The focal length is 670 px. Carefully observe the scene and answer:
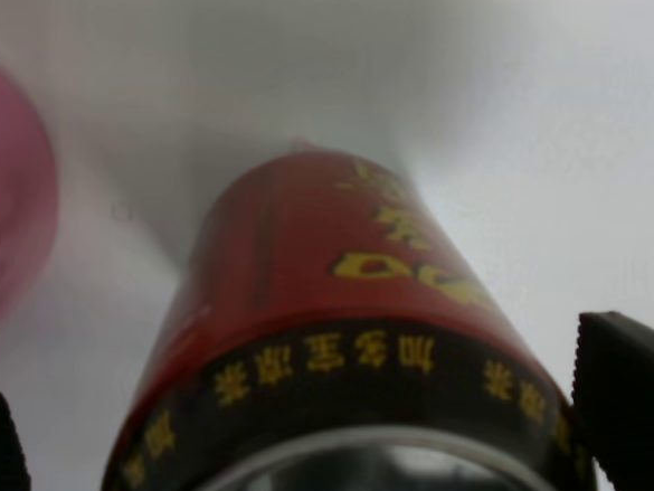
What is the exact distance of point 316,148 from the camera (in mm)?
160

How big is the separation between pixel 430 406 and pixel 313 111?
0.310 ft

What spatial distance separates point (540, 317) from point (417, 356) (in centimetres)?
10.1

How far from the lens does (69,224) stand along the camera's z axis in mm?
165

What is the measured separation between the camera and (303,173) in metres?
0.143

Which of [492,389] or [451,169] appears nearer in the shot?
[492,389]

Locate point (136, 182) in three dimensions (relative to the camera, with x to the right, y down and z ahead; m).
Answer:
(-0.046, -0.015, 0.162)

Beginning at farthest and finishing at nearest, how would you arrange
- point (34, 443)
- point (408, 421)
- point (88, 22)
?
point (34, 443)
point (88, 22)
point (408, 421)

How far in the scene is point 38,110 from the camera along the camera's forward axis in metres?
0.157

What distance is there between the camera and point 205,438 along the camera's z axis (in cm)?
7.9

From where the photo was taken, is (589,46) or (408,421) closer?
(408,421)

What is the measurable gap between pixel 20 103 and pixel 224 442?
11.2 centimetres

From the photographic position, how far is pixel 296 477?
0.249ft

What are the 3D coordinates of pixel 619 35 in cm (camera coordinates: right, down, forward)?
(6.6, -4.7, 15.3)

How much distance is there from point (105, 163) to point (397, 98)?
0.232 feet

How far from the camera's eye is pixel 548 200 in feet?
0.539

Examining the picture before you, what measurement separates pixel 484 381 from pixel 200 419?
1.36 inches

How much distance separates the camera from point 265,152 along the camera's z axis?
16.0cm

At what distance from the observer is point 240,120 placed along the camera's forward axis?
15.8 cm

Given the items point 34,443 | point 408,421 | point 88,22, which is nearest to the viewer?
point 408,421

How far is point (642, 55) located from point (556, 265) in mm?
52

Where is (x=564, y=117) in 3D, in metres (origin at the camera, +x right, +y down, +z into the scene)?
(0.055, -0.030, 0.158)

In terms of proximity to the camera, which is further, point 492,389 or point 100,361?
point 100,361
